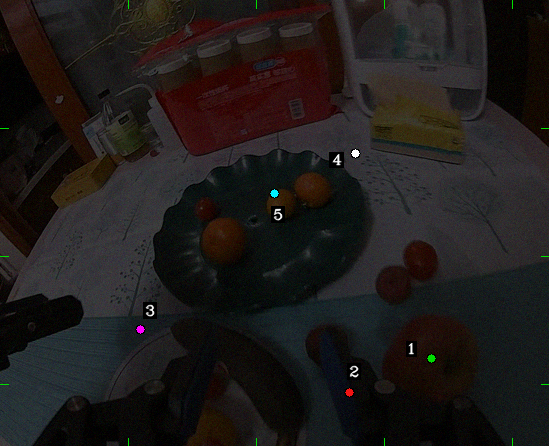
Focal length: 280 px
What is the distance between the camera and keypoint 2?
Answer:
approximately 7.1 centimetres
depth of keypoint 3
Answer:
approximately 25.1 centimetres
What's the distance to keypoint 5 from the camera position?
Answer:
approximately 29.5 centimetres
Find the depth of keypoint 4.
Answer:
approximately 37.7 centimetres
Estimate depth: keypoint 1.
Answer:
approximately 12.3 centimetres
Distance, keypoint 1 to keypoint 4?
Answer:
approximately 30.9 centimetres
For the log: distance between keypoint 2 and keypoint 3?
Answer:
approximately 25.3 centimetres
